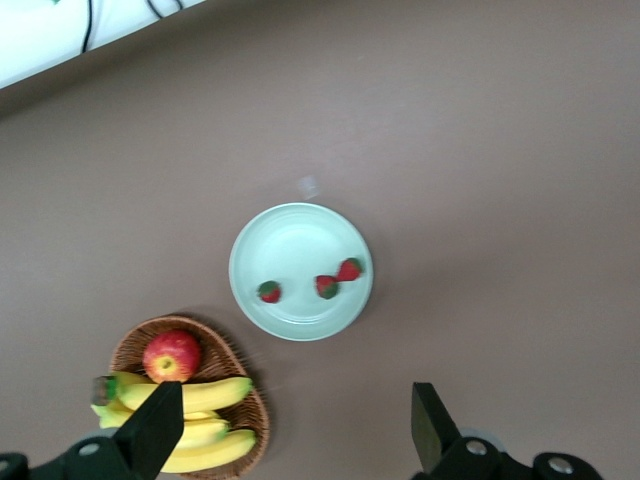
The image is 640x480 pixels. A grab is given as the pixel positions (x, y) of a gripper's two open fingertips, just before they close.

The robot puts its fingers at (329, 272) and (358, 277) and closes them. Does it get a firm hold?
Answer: No

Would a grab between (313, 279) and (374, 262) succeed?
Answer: Yes

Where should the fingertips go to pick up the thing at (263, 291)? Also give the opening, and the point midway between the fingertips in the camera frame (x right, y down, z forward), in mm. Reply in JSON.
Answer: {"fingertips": [[310, 278], [360, 314]], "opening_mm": 90, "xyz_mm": [18, 75, 558]}

